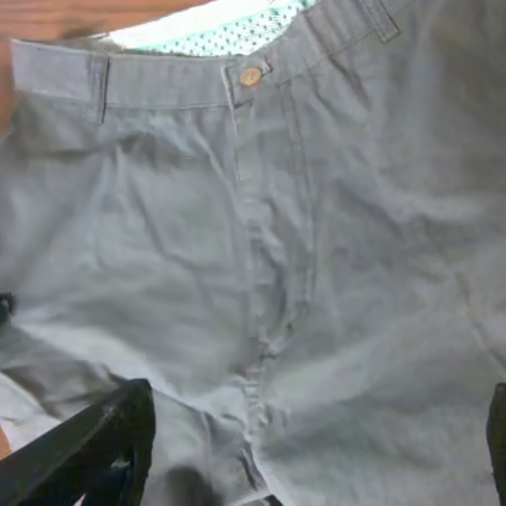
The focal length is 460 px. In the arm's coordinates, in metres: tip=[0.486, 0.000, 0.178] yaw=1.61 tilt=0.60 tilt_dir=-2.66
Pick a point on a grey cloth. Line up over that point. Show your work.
Grey cloth: pixel (458, 212)
Going straight down, the gripper lands at: (408, 342)
Offset right in the image ≈ 0.030 m
Offset up in the image ≈ 0.075 m
Image right, in the arm's axes = (cos(yaw), sin(yaw)) = (cos(1.61), sin(1.61)) = (-0.039, 0.999)
Image up, in the arm's axes = (-sin(yaw), cos(yaw)) = (-0.999, -0.039)
Move = offset right * image right + offset up * image up = 0.030 * (-0.039, 0.999) + 0.075 * (-0.999, -0.039) = (-0.076, 0.027) m
Goal = tip + move = (0.486, 0.000) + (-0.076, 0.027) = (0.410, 0.027) m
Distance to move = sqrt((-0.076)^2 + 0.027^2) = 0.081 m
Lined up already (within 0.02 m)? 0.081 >= 0.02, so no
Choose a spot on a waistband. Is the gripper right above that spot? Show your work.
Waistband: pixel (103, 78)
Going straight down, the gripper lands at: (408, 342)
Offset right in the image ≈ -0.226 m
Offset up in the image ≈ 0.192 m
Image right, in the arm's axes = (cos(yaw), sin(yaw)) = (cos(1.61), sin(1.61)) = (-0.039, 0.999)
Image up, in the arm's axes = (-sin(yaw), cos(yaw)) = (-0.999, -0.039)
Move = offset right * image right + offset up * image up = -0.226 * (-0.039, 0.999) + 0.192 * (-0.999, -0.039) = (-0.183, -0.233) m
Goal = tip + move = (0.486, 0.000) + (-0.183, -0.233) = (0.303, -0.233) m
Distance to move = sqrt((-0.183)^2 + (-0.233)^2) = 0.296 m
Lined up (within 0.02 m)? 0.296 >= 0.02, so no
